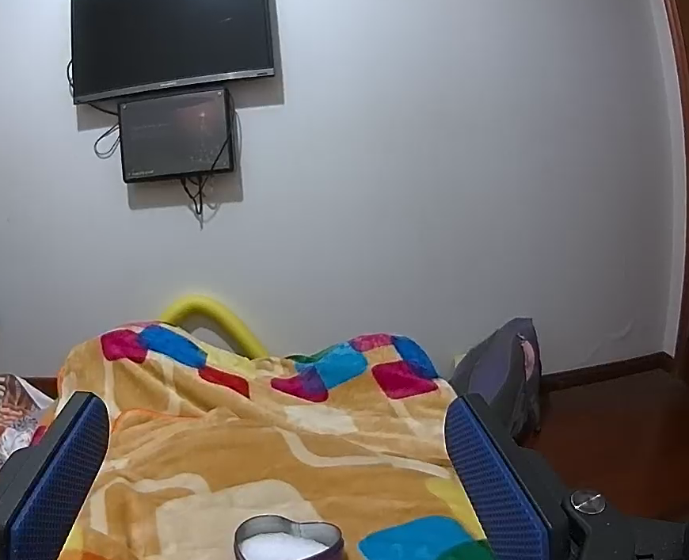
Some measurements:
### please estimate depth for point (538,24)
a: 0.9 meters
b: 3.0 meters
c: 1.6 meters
c

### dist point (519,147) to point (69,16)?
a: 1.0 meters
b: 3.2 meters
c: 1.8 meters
c

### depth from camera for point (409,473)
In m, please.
0.6 meters

